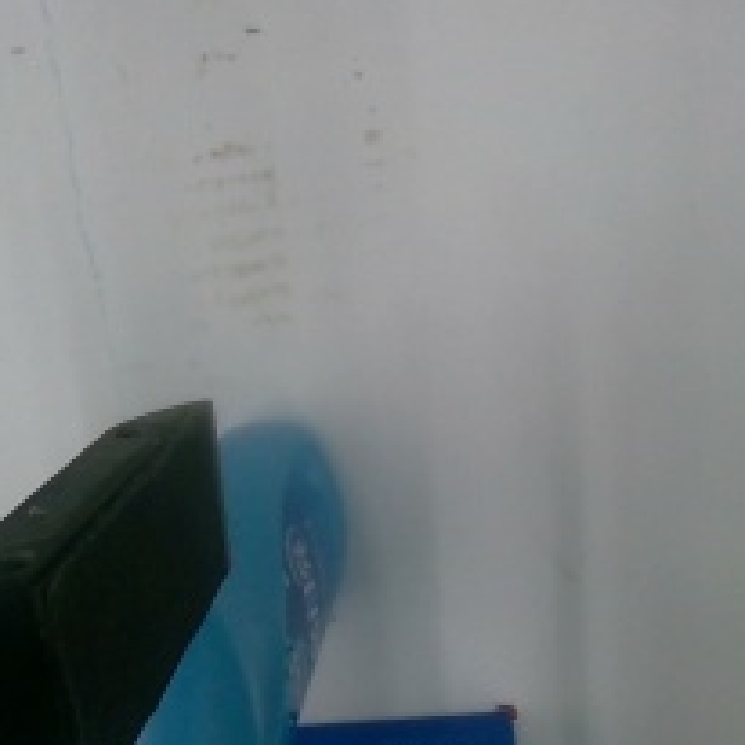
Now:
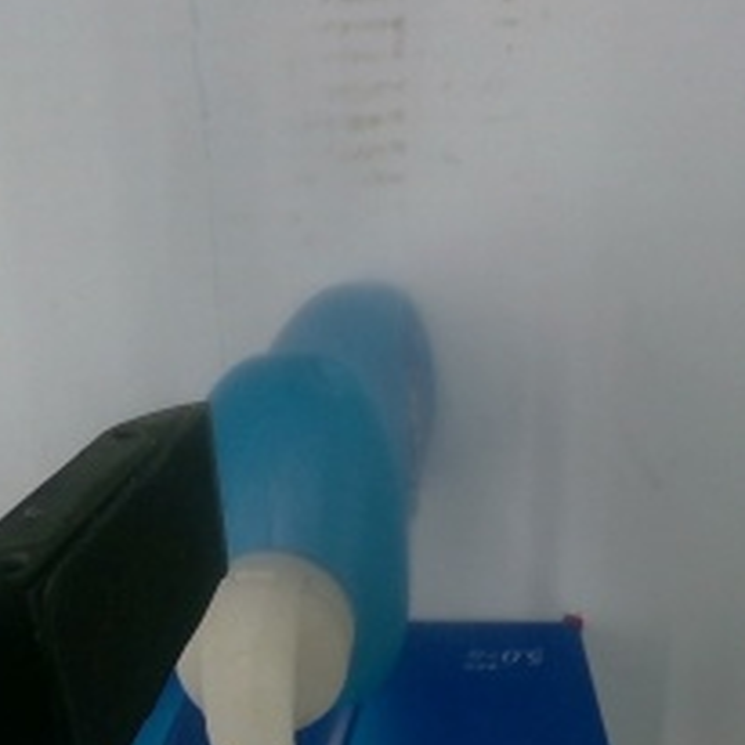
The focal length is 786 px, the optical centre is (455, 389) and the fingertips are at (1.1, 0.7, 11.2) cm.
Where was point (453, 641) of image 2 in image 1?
out of view
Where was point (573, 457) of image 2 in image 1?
[484, 562]
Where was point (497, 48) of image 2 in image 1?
[367, 187]
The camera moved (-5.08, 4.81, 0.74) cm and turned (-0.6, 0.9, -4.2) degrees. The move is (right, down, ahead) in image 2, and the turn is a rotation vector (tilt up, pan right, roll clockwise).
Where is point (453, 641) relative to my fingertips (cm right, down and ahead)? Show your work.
In image 1: out of view, so can't triangulate
Estimated depth: about 35.3 cm
Right of the camera = (x - centre x) * depth / focal length = (453 - 455) * 35.3 / 786 = -0.1 cm
Down from the camera = (y - centre y) * depth / focal length = (641 - 389) * 35.3 / 786 = 11.3 cm
From the fingertips = (right, down, depth) - fingertips = (-0.1, 11.3, 35.3) - (1.1, 0.7, 11.2) = (-1.2, 10.6, 24.1) cm
Would closing now pinch that exact spot? no
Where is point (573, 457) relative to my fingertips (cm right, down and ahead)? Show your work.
In image 1: (484, 562)
Lens distortion: small
Corrected for the turn = (484, 562) rotated by (0.6, -0.9, 4.2) degrees = (459, 555)
Shift in x = 459 - 573 = -114 px
Pixels from centre = 459 - 455 = 4 px
Depth = (focal length * move right - pixels from centre * move ahead) / shift = (786 * (-5.08) - 4 * 0.74) / (-114) = (-3992.88 - 2.96) / (-114) = -3995.84 / (-114) = 35.1 cm
Right of the camera = (x - centre x) * depth / focal length = (573 - 455) * 35.1 / 786 = 5.3 cm
Down from the camera = (y - centre y) * depth / focal length = (457 - 389) * 35.1 / 786 = 3.0 cm
From the fingertips = (right, down, depth) - fingertips = (5.3, 3.0, 35.1) - (1.1, 0.7, 11.2) = (4.2, 2.3, 23.9) cm
Would closing now pinch that exact spot? no
